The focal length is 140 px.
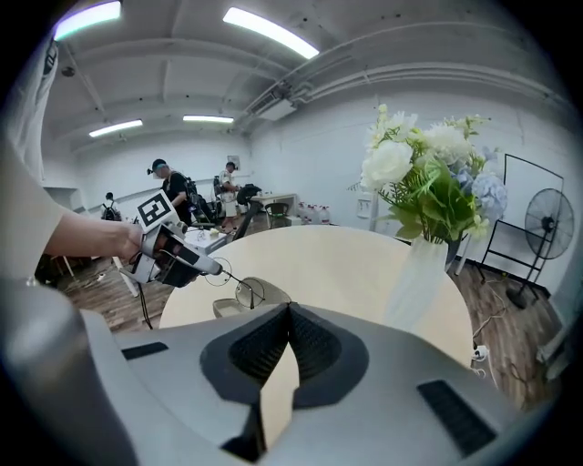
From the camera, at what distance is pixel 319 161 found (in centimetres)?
275.0

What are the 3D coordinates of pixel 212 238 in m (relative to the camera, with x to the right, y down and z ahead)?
(-0.631, 0.028, 1.024)

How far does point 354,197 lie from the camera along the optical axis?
2.434 m

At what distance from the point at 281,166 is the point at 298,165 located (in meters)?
0.627

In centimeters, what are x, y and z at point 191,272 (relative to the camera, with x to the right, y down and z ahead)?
(-19.3, 7.3, 23.0)

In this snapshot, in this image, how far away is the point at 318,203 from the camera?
10.018ft

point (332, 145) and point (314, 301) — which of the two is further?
point (332, 145)

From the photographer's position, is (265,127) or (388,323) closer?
(388,323)

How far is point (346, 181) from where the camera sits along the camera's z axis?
2.459 meters

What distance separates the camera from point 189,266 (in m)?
0.223

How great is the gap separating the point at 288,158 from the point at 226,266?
3.571 metres

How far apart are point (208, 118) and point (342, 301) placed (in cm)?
405.9

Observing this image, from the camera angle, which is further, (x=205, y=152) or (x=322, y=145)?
(x=205, y=152)

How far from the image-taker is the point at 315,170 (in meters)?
2.883

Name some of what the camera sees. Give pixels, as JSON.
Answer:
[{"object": "case", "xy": [271, 291]}, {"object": "glasses", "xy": [240, 289]}]

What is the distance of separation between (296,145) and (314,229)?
3111mm

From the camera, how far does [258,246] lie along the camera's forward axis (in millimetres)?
680

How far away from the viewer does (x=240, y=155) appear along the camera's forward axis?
14.204 feet
